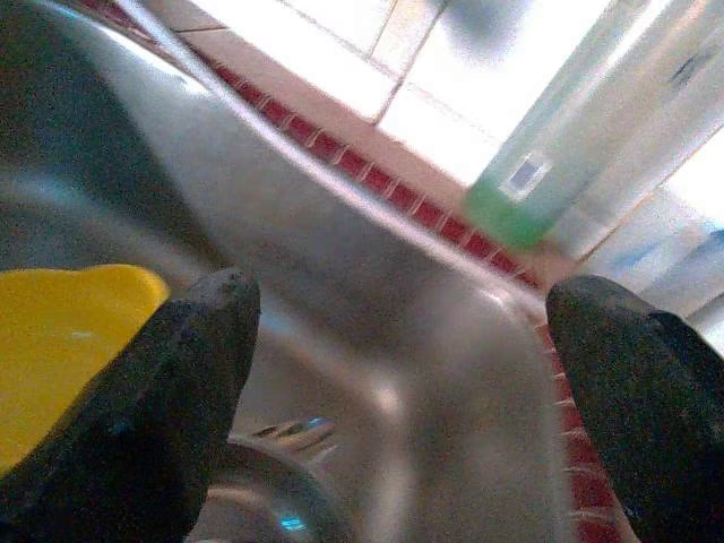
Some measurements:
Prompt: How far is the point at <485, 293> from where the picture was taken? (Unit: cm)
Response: 25.6

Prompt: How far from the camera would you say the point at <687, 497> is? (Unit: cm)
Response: 6.2

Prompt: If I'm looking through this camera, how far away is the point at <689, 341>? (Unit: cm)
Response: 6.9

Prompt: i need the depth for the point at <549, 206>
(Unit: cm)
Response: 26.6

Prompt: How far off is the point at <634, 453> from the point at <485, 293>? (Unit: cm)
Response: 18.6

